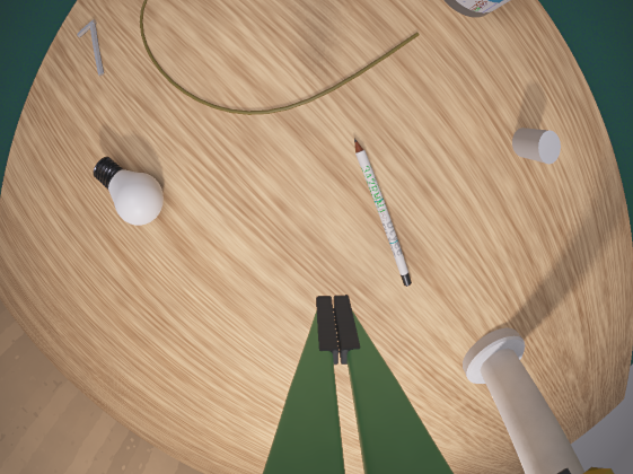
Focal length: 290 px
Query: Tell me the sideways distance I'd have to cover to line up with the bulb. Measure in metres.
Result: Left: 0.165m.
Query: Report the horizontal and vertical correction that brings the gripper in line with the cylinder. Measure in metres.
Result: Right: 0.179m; up: 0.085m.
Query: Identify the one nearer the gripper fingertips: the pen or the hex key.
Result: The pen.
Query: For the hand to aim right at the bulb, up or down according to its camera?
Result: Up.
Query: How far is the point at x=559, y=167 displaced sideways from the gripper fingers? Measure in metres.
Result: Right: 0.255m.
